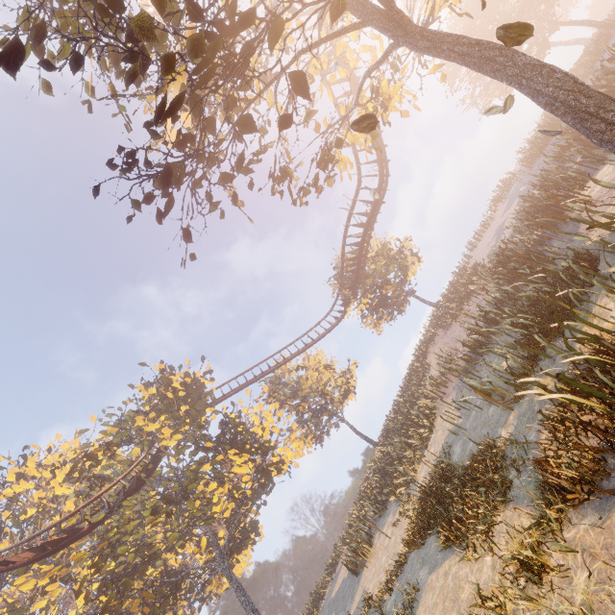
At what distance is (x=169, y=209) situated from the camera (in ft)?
21.8

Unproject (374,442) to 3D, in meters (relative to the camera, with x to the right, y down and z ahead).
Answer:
(6.44, 13.02, 29.66)

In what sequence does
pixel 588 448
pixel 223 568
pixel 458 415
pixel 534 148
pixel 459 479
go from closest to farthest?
pixel 588 448, pixel 459 479, pixel 458 415, pixel 223 568, pixel 534 148

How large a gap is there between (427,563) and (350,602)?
10.2 metres

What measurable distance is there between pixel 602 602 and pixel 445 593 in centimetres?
470

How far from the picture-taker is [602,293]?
21.0 ft

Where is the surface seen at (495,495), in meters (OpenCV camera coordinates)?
(4.08, 4.08, 6.68)

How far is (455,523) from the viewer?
25.4 feet

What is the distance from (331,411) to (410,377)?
27.2 feet

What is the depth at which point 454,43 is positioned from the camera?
17.4 feet

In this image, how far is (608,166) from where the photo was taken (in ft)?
31.1

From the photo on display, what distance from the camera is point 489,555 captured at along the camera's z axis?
218 inches

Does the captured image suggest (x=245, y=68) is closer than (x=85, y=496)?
Yes

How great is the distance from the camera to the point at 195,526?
22156 millimetres

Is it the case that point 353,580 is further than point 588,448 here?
Yes

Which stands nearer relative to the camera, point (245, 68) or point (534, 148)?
point (245, 68)

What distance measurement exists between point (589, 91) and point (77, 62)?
7.58m

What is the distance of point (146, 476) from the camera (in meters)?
19.0

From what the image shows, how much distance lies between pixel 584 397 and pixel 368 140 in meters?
9.18

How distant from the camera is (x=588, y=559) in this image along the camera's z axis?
3609 millimetres

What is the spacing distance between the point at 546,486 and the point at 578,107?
19.3 ft

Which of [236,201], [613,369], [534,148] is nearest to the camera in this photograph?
[613,369]

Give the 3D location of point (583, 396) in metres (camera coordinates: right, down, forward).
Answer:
(4.75, 1.53, 5.29)
